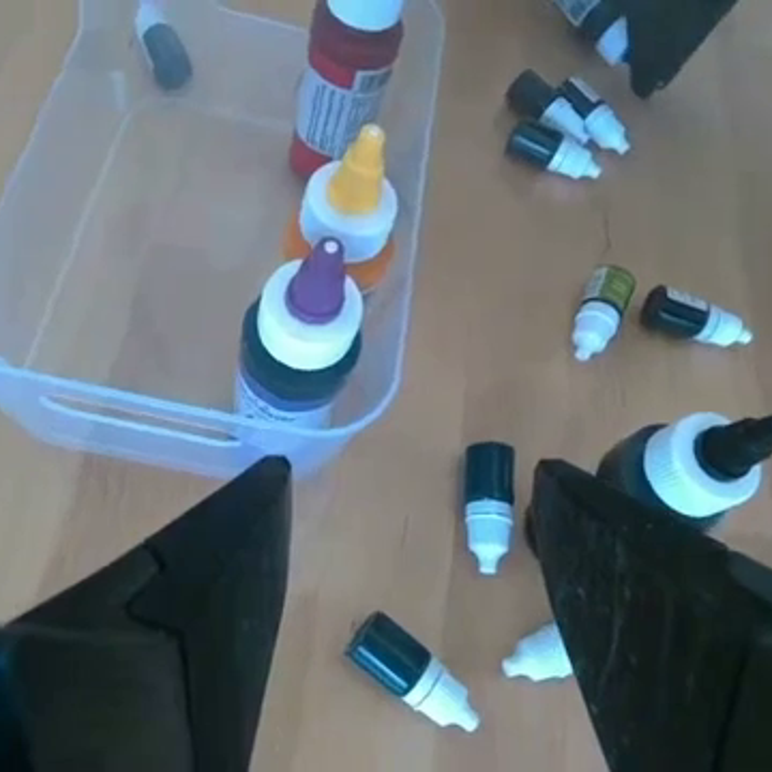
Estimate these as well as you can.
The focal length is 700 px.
Prompt: teleop check: sideways distance from claw to the larger black-nozzled bottle at column 691, row 466?
a) 0.084 metres to the right
b) 0.084 metres to the left
Response: a) 0.084 metres to the right

Prompt: Robot, how far forward along the gripper's axis is the larger black-nozzled bottle at column 691, row 466 from your fingertips?
a) 0.074 metres
b) 0.192 metres
c) 0.119 metres
d) 0.046 metres
Response: a) 0.074 metres

